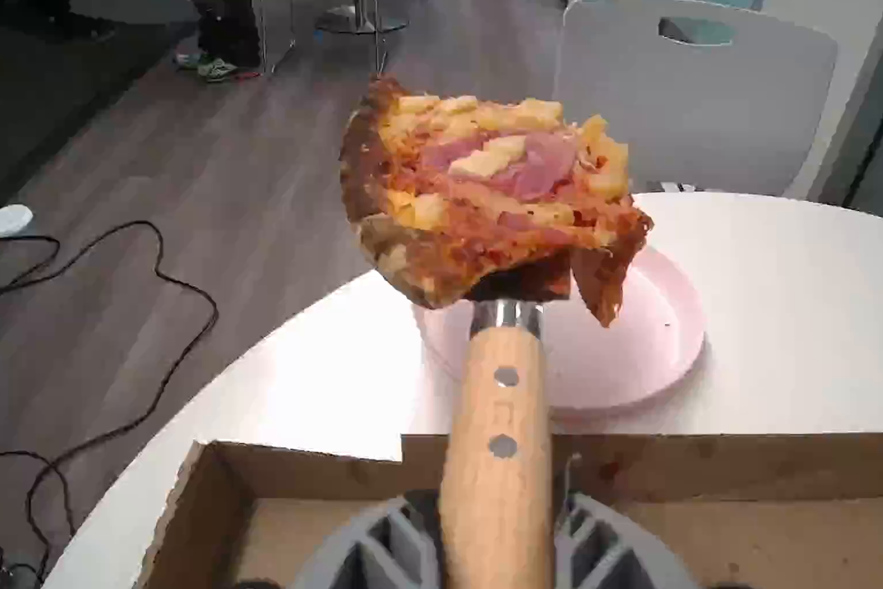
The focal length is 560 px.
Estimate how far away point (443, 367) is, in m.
0.330
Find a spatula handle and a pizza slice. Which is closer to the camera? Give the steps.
Spatula handle: pixel (495, 479), depth ≈ 10.2 cm
Pizza slice: pixel (465, 188), depth ≈ 21.4 cm
Compare the depths: 10.2 < 21.4
Answer: spatula handle
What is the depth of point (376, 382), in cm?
32.2
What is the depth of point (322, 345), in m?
0.341
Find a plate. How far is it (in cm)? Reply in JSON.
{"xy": [598, 368], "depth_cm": 33.6}
